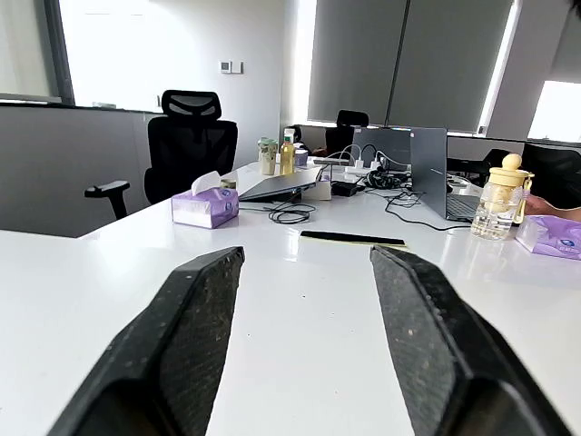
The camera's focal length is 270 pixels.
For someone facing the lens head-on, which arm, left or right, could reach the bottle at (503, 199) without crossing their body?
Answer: left
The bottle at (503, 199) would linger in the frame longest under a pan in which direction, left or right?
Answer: right
